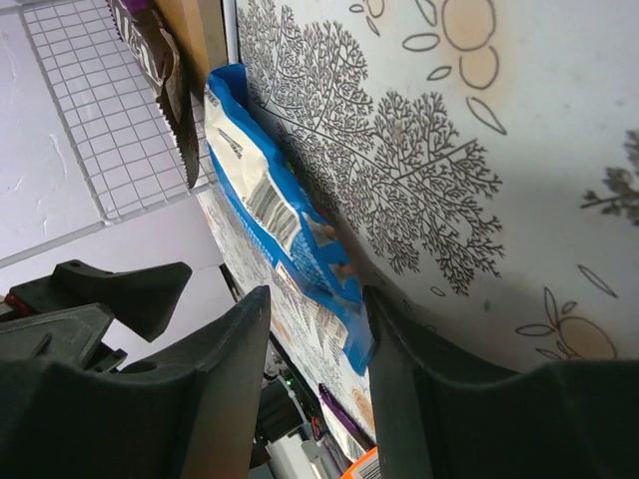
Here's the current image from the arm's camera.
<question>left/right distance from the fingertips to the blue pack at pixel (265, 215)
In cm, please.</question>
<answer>left by 2.0 cm</answer>
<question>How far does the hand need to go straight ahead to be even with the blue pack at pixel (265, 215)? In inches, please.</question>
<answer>1.0 in</answer>
